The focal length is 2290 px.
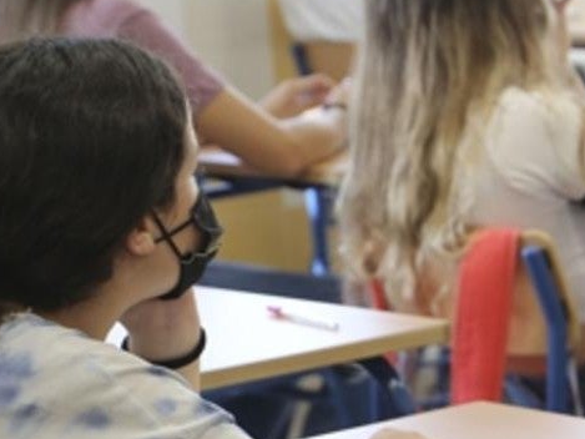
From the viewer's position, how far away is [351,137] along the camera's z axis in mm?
3577

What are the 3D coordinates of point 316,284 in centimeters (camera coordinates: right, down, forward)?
(4, 11, 376)

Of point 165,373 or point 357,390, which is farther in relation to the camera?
point 357,390

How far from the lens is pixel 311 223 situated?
19.0ft

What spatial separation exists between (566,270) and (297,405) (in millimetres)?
1315

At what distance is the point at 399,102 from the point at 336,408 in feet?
2.28

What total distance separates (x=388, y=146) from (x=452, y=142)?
0.11 m

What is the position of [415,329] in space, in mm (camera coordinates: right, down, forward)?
(163, 146, 3037)

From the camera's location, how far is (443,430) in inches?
95.1

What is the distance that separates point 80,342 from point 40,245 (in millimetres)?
84

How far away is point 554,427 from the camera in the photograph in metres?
2.40

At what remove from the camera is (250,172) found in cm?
443

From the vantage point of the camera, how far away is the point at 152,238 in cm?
184

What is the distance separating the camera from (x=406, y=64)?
346cm

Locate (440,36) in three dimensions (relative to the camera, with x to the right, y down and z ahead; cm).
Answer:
(22, -27, 341)

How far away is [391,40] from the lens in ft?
11.5

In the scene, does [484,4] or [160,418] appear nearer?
[160,418]

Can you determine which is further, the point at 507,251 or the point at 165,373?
the point at 507,251

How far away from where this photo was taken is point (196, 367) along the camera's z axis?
219cm

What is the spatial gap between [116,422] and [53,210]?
0.58 ft

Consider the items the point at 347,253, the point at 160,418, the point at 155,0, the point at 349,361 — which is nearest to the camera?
the point at 160,418

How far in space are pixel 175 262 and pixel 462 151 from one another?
5.13ft

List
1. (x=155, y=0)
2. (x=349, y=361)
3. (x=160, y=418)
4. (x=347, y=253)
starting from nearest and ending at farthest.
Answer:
1. (x=160, y=418)
2. (x=349, y=361)
3. (x=347, y=253)
4. (x=155, y=0)
